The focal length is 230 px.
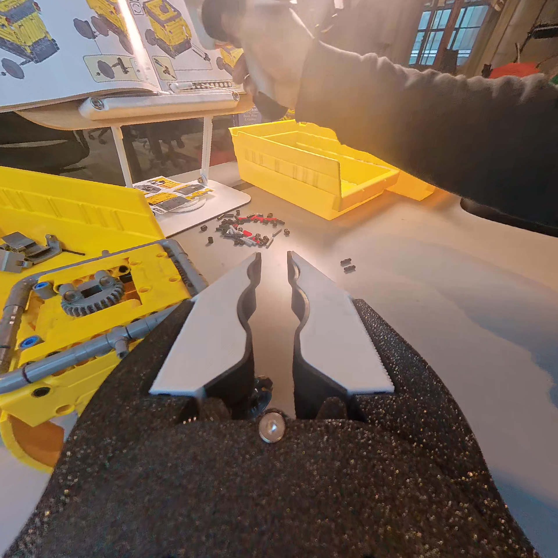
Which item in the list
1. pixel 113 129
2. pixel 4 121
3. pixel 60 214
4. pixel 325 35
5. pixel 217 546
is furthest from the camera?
pixel 4 121

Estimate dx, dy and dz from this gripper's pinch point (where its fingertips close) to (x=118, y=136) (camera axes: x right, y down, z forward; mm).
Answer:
(-212, -174, 158)

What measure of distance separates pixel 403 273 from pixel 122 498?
338 millimetres

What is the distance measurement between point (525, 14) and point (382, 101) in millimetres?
6678

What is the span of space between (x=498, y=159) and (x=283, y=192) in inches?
12.40

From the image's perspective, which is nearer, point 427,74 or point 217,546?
point 217,546

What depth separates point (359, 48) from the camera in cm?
58.6

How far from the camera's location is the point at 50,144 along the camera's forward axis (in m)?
1.581

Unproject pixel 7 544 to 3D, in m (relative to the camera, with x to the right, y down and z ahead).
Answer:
(-0.150, 0.147, 0.129)

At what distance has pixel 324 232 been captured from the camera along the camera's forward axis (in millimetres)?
389

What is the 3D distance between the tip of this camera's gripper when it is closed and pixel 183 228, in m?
0.278

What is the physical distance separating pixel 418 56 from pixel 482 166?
5.835 metres

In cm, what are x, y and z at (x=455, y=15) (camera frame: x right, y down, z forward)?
(296.2, -443.1, 393.3)

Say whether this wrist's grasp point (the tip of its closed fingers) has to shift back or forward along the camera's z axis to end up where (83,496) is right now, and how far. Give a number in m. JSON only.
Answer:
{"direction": "back", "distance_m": 0.109}

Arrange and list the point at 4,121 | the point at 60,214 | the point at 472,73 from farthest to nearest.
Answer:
the point at 472,73 > the point at 4,121 > the point at 60,214

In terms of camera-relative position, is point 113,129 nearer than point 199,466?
No

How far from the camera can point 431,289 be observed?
0.293 meters

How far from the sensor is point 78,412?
11.1 cm

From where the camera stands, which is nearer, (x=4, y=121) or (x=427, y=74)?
(x=427, y=74)

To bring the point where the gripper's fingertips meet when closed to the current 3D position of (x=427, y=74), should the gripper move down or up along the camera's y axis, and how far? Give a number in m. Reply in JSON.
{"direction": "up", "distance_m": 0.194}

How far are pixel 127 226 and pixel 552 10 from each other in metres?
6.959

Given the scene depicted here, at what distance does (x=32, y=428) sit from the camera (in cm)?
11.6

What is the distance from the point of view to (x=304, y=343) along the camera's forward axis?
3.02 inches

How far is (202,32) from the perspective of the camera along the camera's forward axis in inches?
10.43

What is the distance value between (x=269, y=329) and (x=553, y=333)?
0.300 metres

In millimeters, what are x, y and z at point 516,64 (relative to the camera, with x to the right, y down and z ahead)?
(2335, -2117, 2306)

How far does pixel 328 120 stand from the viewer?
0.913 feet
